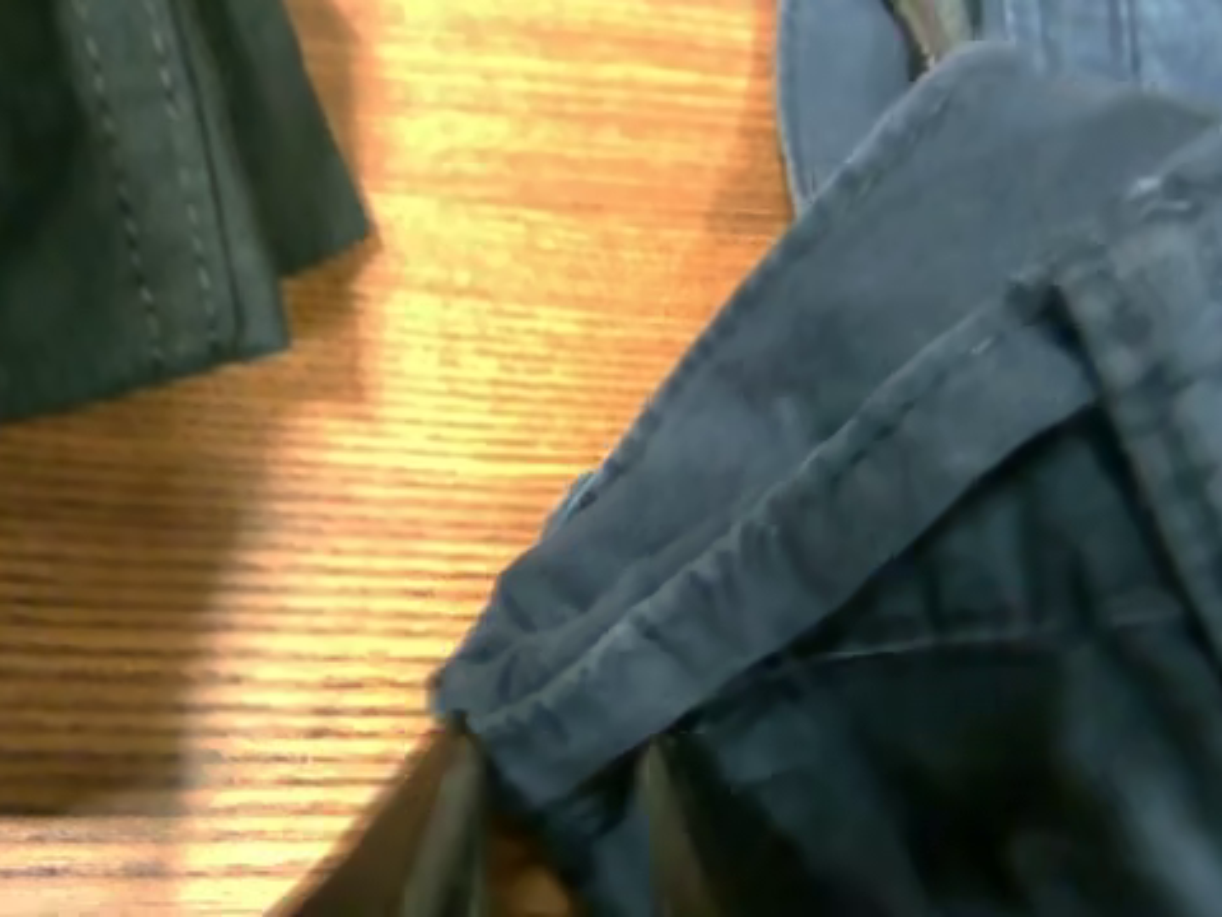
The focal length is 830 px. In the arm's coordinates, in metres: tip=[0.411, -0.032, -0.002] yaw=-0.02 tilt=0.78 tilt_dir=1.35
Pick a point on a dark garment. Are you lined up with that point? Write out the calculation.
Dark garment: at (49, 177)
Where the gripper would land, going straight down: (560, 752)
Offset right in the picture ~ -0.054 m
Offset up in the picture ~ 0.052 m
Picture right, in the arm's axes = (cos(yaw), sin(yaw)) = (cos(-0.02), sin(-0.02)) = (1.000, -0.020)
Picture up, in the arm's axes = (-sin(yaw), cos(yaw)) = (0.020, 1.000)
Move = offset right * picture right + offset up * picture up = -0.054 * (1.000, -0.020) + 0.052 * (0.020, 1.000) = (-0.053, 0.053) m
Target = tip + move = (0.411, -0.032) + (-0.053, 0.053) = (0.358, 0.021) m
Length of the move = sqrt((-0.053)**2 + 0.053**2) = 0.075 m
Lined up (within 0.02 m)? 0.075 >= 0.02, so no
